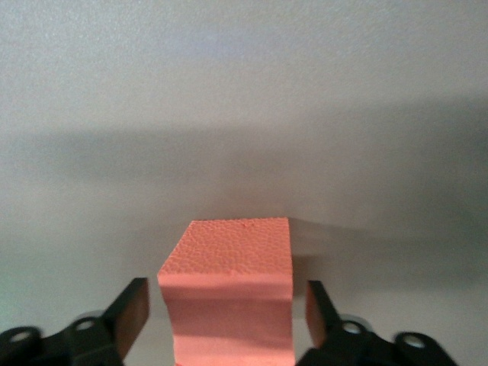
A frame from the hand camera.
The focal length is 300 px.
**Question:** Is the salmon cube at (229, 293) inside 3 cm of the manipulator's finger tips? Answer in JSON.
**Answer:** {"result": false}

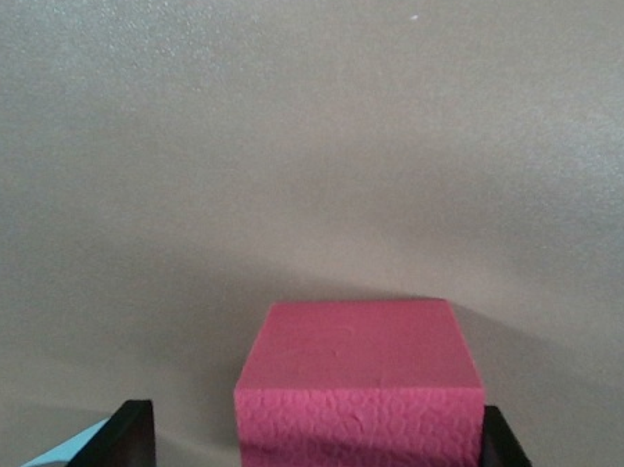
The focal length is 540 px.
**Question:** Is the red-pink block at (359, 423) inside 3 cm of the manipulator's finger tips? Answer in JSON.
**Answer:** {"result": false}

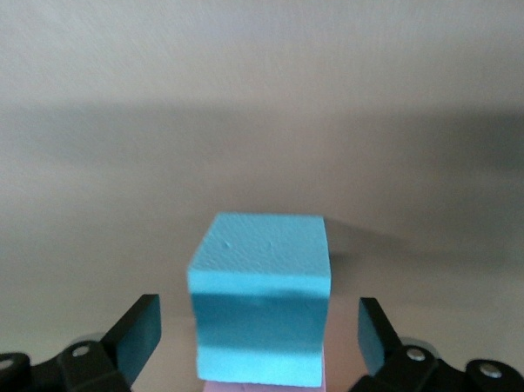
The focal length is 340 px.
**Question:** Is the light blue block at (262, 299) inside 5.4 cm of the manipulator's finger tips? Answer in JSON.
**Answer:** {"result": true}

